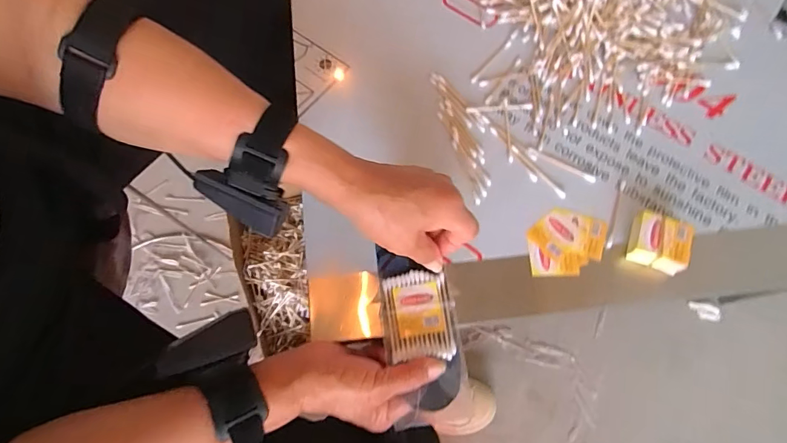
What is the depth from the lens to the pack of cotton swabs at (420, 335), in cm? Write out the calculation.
Edge pixels: (396, 275), (416, 425)
Actual span across the line of sight ≈ 12.9 cm
Span in pixels = sqrt((416 - 396)^2 + (425 - 275)^2) = 151 px
Focal length ≈ 430 px
Distance from the camera = focal length * actual span / span in pixels = 430 * 12.9 / 151 = 36.7 cm
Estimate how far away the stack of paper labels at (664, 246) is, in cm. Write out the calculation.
Edge pixels: (629, 234), (691, 254)
Actual span across the line of sight ≈ 5.9 cm
Span in pixels = sqrt((691 - 629)^2 + (254 - 234)^2) = 65 px
Distance from the camera = focal length * actual span / span in pixels = 430 * 5.9 / 65 = 39.0 cm
